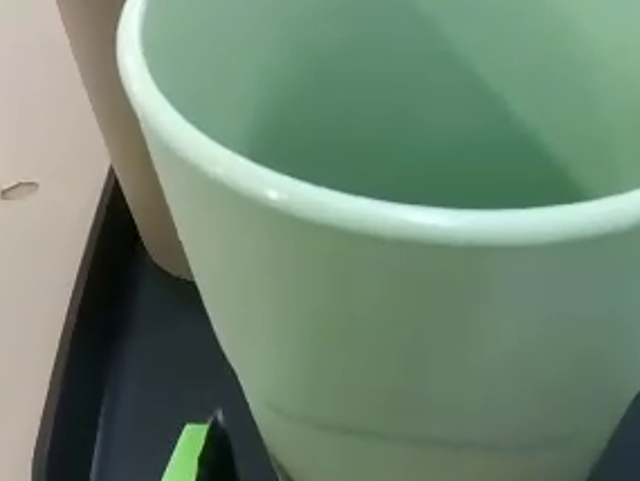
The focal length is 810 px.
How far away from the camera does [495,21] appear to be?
0.141m

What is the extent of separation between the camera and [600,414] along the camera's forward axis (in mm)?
109

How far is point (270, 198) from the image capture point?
0.249 ft

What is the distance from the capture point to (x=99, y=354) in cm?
25.5

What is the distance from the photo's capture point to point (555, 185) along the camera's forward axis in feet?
0.509

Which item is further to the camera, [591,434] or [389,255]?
[591,434]

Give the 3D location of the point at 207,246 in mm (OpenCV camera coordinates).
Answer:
(-13, 1, 92)

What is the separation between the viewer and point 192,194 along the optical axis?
87 millimetres

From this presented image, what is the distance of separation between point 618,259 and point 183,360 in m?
0.199

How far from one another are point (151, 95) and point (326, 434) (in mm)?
53

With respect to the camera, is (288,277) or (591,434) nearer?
(288,277)

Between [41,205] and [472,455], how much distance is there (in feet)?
0.813

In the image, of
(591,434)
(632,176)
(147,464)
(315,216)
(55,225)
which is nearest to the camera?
(315,216)

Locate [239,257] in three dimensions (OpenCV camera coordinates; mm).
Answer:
(-9, 2, 88)

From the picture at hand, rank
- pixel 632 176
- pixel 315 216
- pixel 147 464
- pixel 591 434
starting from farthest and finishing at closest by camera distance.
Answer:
pixel 147 464, pixel 632 176, pixel 591 434, pixel 315 216

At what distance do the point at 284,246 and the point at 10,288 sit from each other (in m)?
0.233

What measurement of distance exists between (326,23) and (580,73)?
0.046 meters

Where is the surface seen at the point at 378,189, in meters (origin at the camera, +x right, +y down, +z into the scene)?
(0.012, -0.010, 0.166)

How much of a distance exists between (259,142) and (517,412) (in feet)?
0.226

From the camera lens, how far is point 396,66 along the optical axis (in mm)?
150

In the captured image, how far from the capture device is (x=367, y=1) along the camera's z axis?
0.458 ft

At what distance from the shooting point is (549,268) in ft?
0.242
